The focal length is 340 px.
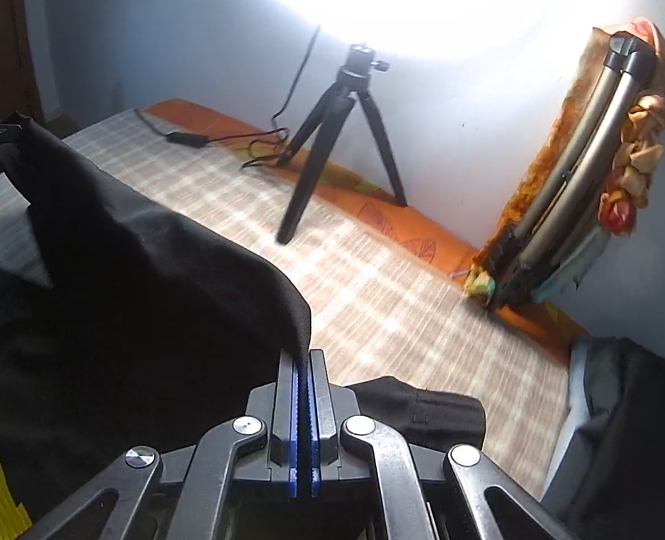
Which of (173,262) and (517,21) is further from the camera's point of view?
(517,21)

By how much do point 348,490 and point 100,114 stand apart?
4.140ft

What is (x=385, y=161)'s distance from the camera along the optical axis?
14.60 inches

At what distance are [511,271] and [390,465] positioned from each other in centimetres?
27.3

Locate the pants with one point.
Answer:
(124, 282)

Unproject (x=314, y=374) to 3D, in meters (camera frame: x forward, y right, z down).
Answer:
(0.100, -0.005, 0.032)

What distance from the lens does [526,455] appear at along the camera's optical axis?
0.750 feet

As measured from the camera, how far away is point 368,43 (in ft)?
0.86

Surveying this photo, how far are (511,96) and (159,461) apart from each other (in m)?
0.36

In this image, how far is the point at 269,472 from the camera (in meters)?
0.07

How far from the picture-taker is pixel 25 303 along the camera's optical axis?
22.4cm

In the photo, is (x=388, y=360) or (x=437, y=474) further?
(x=388, y=360)

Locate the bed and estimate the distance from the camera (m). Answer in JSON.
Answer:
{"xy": [403, 293], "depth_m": 0.319}

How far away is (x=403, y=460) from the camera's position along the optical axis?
0.07 metres

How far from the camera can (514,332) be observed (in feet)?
1.03

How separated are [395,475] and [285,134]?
49.2 cm

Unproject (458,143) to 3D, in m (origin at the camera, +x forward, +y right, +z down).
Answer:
(0.336, 0.138, -0.134)

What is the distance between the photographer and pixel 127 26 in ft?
1.80

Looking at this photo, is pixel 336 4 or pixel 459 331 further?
pixel 459 331
